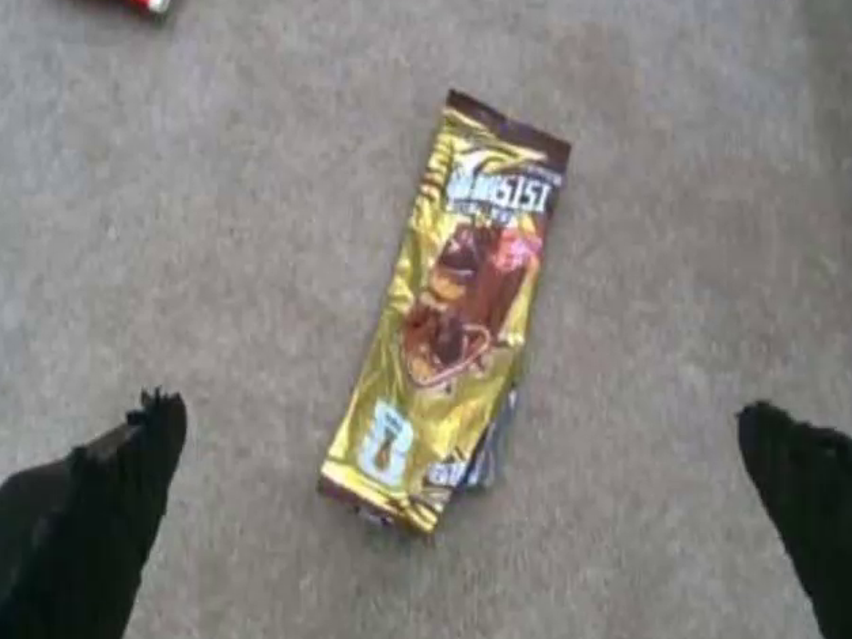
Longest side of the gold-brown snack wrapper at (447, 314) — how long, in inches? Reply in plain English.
Judging from the image, the gold-brown snack wrapper at (447, 314) is about 8.0 inches long.
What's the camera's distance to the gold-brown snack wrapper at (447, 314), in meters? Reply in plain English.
From the viewpoint of this photo, the gold-brown snack wrapper at (447, 314) is 0.342 meters away.
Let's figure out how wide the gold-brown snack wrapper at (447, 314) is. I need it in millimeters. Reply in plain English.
The breadth of the gold-brown snack wrapper at (447, 314) is about 73 millimeters.
